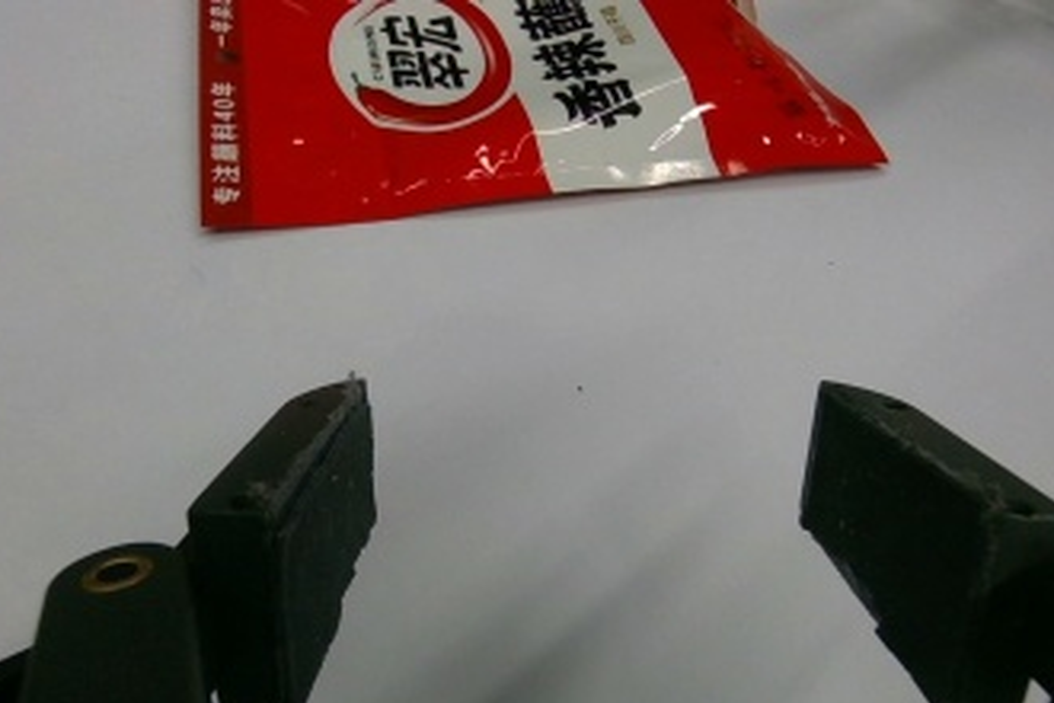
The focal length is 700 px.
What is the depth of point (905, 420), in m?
0.086
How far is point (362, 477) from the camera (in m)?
0.095
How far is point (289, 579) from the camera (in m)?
0.069
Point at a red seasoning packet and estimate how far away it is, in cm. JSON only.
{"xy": [397, 107], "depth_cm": 23.1}
